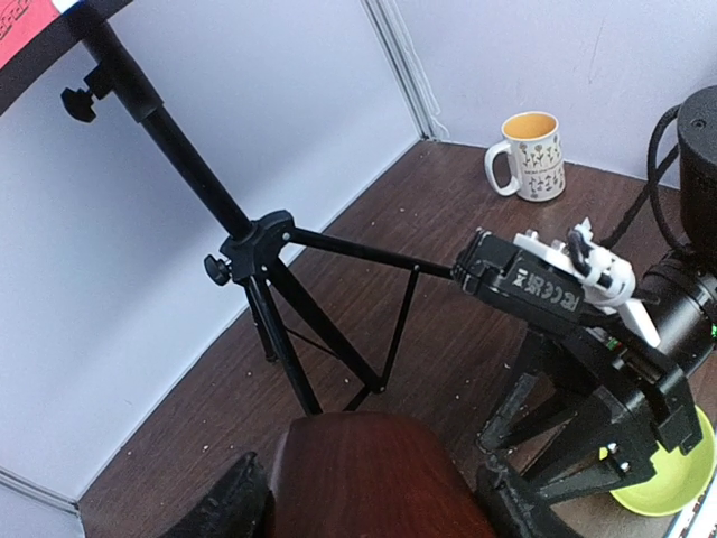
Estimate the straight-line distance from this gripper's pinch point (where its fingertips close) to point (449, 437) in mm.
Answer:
324

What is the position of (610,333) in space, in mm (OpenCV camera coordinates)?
(116, 25, 155)

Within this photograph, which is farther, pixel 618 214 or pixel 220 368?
pixel 220 368

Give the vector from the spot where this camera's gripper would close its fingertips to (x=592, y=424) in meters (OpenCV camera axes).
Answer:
(0.091, 0.006, 0.037)

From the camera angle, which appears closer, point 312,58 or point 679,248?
point 679,248

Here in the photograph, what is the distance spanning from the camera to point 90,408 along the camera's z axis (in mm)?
542

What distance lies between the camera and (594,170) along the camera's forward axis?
54.1 centimetres

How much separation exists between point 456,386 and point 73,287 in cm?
59.5

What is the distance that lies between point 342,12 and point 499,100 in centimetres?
36.3

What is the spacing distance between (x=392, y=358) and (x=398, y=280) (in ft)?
0.57

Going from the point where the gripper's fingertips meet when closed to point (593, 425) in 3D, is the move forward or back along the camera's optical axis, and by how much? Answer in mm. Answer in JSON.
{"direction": "forward", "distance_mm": 36}

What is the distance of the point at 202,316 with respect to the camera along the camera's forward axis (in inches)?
25.68

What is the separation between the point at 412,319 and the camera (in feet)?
1.67

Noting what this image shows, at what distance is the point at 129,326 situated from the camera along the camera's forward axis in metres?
0.57

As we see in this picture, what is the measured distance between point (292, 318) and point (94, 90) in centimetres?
47.9

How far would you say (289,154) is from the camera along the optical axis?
2.198 feet

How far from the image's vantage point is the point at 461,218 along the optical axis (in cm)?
60.0

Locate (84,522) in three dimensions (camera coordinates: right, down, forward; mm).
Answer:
(-550, 470, 484)

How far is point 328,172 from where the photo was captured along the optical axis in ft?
2.41

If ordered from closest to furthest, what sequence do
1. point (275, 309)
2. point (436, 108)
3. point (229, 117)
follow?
point (275, 309)
point (229, 117)
point (436, 108)

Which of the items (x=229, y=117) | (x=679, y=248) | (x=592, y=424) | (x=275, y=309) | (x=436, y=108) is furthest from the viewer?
(x=436, y=108)

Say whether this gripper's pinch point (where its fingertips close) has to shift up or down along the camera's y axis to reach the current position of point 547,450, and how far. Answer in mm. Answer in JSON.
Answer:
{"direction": "down", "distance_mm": 24}

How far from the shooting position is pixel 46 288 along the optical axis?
0.45m

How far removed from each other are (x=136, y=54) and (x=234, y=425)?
595 millimetres

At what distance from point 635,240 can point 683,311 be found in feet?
1.22

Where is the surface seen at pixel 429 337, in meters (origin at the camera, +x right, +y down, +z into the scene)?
(0.079, 0.074, 0.479)

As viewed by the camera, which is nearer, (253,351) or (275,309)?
(275,309)
